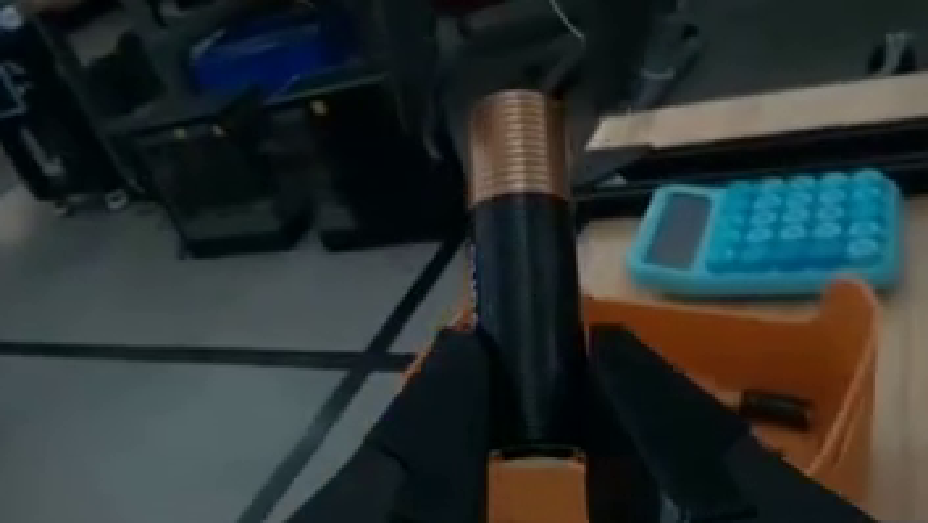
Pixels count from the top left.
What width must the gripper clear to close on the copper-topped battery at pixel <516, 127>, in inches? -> 0.5 inches
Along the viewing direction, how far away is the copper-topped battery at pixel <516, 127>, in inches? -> 4.5 inches
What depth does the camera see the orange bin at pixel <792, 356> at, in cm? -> 41.2 centimetres
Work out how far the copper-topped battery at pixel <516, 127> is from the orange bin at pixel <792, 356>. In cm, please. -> 34.8 centimetres
